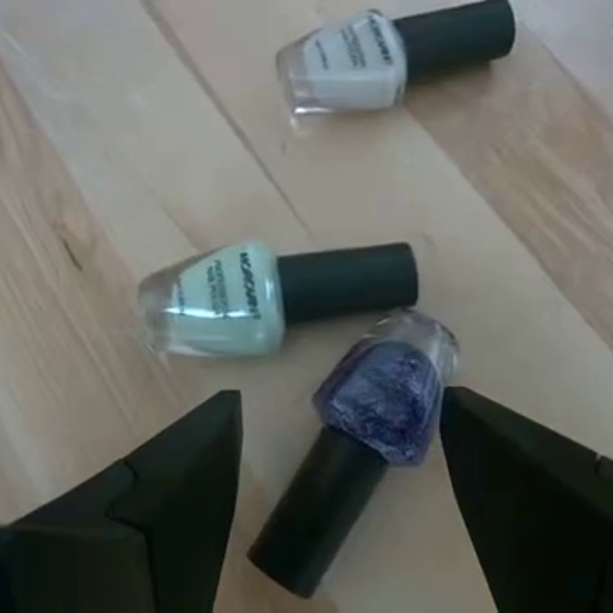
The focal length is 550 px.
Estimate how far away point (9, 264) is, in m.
0.14
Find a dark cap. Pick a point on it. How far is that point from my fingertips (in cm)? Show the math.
Where the fingertips would meet: pixel (349, 408), depth ≈ 11.0 cm
Dark cap: pixel (346, 281), depth ≈ 12.6 cm
Ahead = object depth - fingertip depth = 12.6 - 11.0 = 1.6 cm
Right of the fingertips ≈ 0.1 cm
Down from the fingertips ≈ -2.6 cm
Straight-line distance = sqrt(ahead^2 + right^2 + down^2) = sqrt(1.6^2 + 0.1^2 + (-2.6)^2) = 3.1 cm
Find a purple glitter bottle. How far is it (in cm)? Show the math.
Pixel: (380, 394)
Edges: (258, 565), (446, 329)
Size in pixels = sqrt((446 - 258)^2 + (565 - 329)^2) = 302 px
True size ≈ 6.6 cm
Distance from the camera = focal length * true size / size in pixels = 550 * 6.6 / 302 = 12.0 cm
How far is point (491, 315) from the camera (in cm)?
13.7
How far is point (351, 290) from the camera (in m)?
0.13
